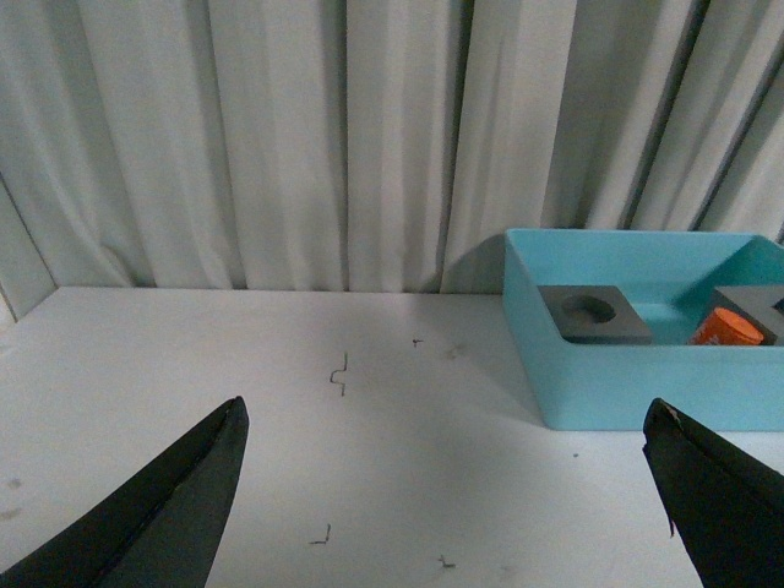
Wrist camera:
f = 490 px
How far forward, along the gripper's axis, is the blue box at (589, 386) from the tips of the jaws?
Around 24.3 cm.
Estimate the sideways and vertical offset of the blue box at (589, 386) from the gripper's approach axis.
Right: 15.9 cm; down: 19.9 cm.
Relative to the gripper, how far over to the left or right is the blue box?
Right: 15.9 cm.
